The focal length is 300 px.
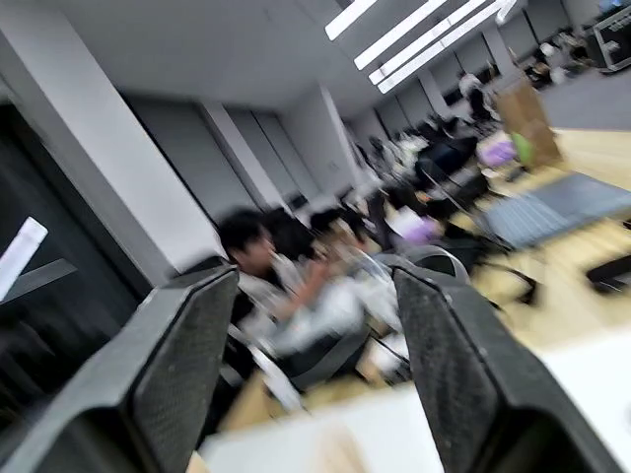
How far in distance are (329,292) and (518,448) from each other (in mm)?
671

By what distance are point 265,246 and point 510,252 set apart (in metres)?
0.827

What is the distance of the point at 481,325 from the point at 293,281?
1.266 m

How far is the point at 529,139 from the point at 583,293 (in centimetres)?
81.1

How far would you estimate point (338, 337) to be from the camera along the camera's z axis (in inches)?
26.73

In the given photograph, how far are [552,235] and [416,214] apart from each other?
1.623ft

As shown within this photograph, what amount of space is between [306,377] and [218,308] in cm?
61.2

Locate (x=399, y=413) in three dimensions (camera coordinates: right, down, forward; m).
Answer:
(0.122, 0.229, 0.431)

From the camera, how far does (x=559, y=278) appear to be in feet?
1.649

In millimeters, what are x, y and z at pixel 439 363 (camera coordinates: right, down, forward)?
(28, 25, 69)

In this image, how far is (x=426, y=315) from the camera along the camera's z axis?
0.075m

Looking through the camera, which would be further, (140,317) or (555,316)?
(555,316)

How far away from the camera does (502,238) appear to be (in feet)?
2.305

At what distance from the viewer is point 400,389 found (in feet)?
1.546

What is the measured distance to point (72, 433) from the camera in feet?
0.147

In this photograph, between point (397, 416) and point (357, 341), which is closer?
point (397, 416)

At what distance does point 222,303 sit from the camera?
0.288 feet

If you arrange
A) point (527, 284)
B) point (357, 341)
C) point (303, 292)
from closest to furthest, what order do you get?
point (527, 284)
point (357, 341)
point (303, 292)

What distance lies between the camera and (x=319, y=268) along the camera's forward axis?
117.2 centimetres

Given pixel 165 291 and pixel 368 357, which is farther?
pixel 368 357

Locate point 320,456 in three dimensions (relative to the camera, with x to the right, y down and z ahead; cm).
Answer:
(0.9, 30.2, 44.7)

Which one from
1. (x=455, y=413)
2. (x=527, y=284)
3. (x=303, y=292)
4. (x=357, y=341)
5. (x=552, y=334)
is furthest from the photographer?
(x=303, y=292)

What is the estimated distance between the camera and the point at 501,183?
43.90 inches
